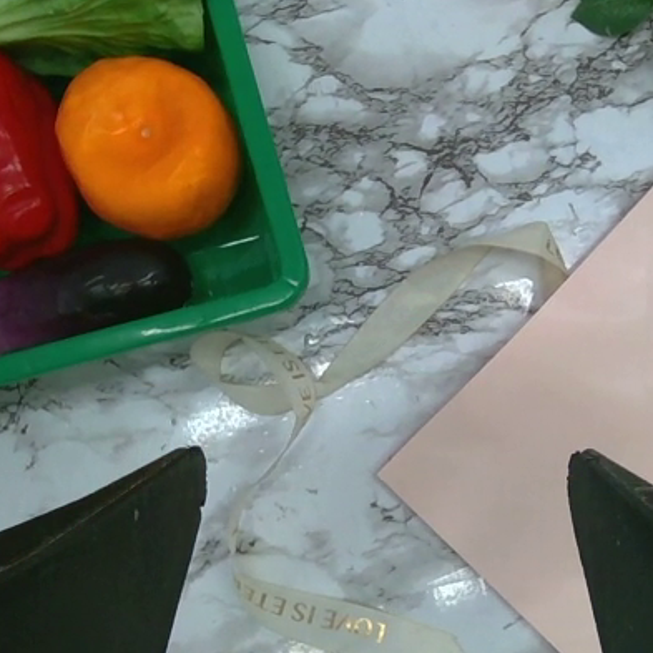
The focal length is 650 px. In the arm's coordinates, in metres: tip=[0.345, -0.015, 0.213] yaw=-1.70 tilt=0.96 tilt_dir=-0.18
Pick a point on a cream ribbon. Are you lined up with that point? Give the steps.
Cream ribbon: pixel (343, 627)
Going straight down, the gripper lands at: (374, 448)
Gap right in the image ~ -0.016 m
Gap up in the image ~ -0.092 m
Image right, in the arm's axes = (cos(yaw), sin(yaw)) = (cos(-1.70), sin(-1.70)) = (-0.129, -0.992)
Image up, in the arm's axes = (-sin(yaw), cos(yaw)) = (0.992, -0.129)
Move = gap right * image right + gap up * image up = -0.016 * (-0.129, -0.992) + (-0.092) * (0.992, -0.129) = (-0.089, 0.028) m
Goal = tip + move = (0.345, -0.015) + (-0.089, 0.028) = (0.256, 0.013) m
Length of the move = sqrt((-0.089)**2 + 0.028**2) = 0.093 m
Lined up (within 0.02 m)? 0.093 >= 0.02, so no
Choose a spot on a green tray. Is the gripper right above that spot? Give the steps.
Green tray: pixel (246, 261)
Going straight down, the gripper lands at: (374, 448)
Gap right in the image ~ -0.067 m
Gap up in the image ~ 0.096 m
Image right, in the arm's axes = (cos(yaw), sin(yaw)) = (cos(-1.70), sin(-1.70)) = (-0.129, -0.992)
Image up, in the arm's axes = (-sin(yaw), cos(yaw)) = (0.992, -0.129)
Move = gap right * image right + gap up * image up = -0.067 * (-0.129, -0.992) + 0.096 * (0.992, -0.129) = (0.104, 0.054) m
Goal = tip + move = (0.345, -0.015) + (0.104, 0.054) = (0.449, 0.039) m
Length of the move = sqrt(0.104**2 + 0.054**2) = 0.117 m
Lined up (within 0.02 m)? 0.117 >= 0.02, so no
